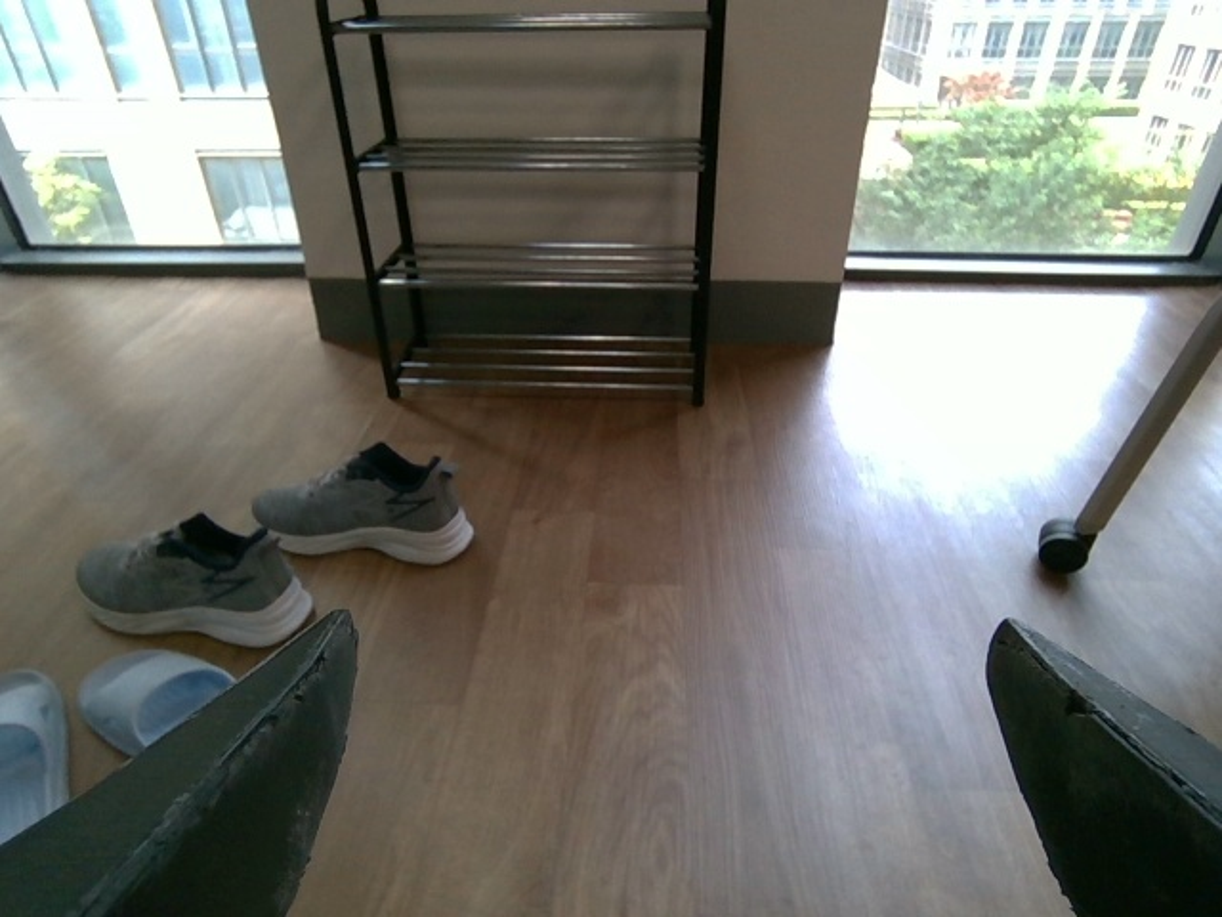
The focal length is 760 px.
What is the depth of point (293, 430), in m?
1.115
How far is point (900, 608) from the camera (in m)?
0.809
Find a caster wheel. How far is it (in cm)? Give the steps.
Location: (1062, 545)
Endpoints: (1066, 520), (1066, 572)
Span in pixels = 572 − 520 = 52 px
Physical span ≈ 5.8 cm
Distance from the camera = focal length × physical span / span in pixels = 760 × 5.8 / 52 = 84.8 cm
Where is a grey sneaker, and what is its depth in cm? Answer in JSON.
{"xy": [388, 505], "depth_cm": 84.8}
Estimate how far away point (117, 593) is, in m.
0.752
